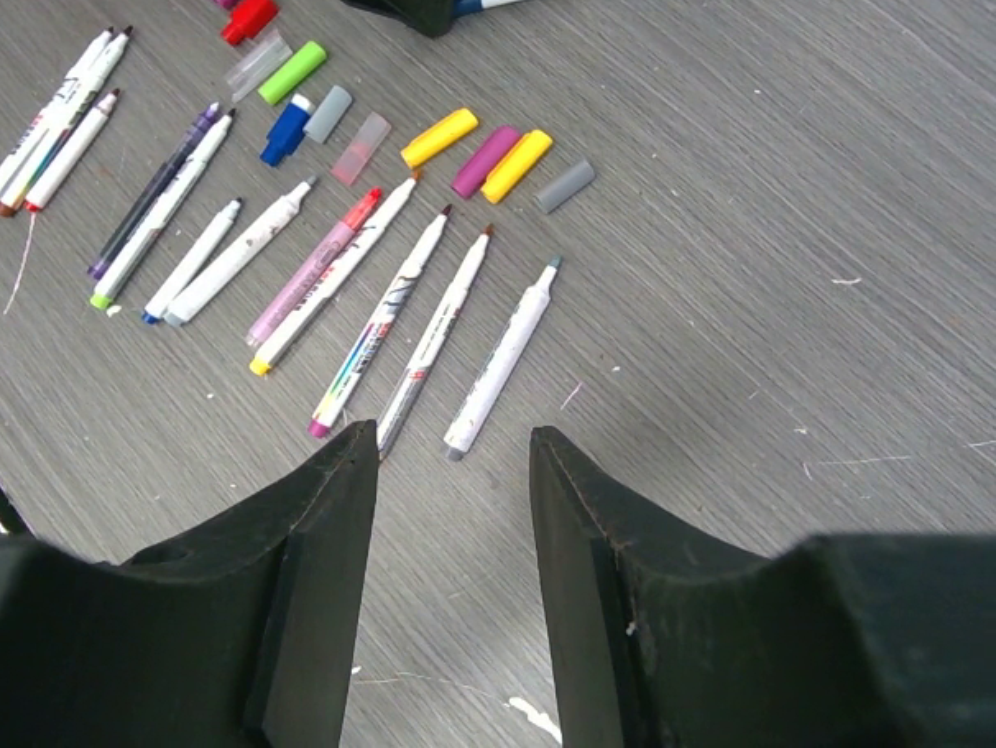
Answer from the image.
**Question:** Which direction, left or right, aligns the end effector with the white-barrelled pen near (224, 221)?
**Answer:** left

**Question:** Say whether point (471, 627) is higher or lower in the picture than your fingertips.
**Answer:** lower

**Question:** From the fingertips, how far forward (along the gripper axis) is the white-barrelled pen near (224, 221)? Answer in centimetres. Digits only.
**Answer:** 20.0

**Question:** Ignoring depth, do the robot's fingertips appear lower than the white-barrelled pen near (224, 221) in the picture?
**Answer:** yes

